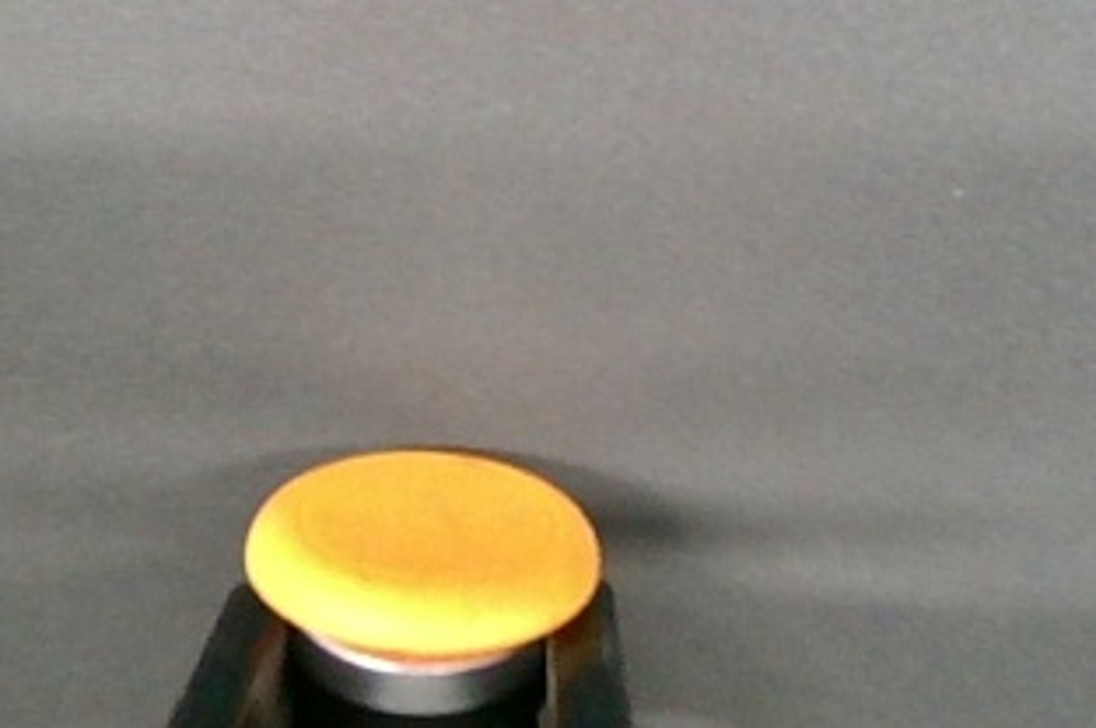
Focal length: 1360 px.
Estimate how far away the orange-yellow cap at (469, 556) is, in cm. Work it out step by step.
Physical size ~ 3.9 cm
Endpoints: (246, 556), (597, 556)
Size in pixels = 597 - 246 = 351 px
Distance = focal length * physical size / size in pixels = 1360 * 3.9 / 351 = 15.1 cm
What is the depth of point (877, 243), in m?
0.161
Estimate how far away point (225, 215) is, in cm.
16.8
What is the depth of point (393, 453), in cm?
16.9
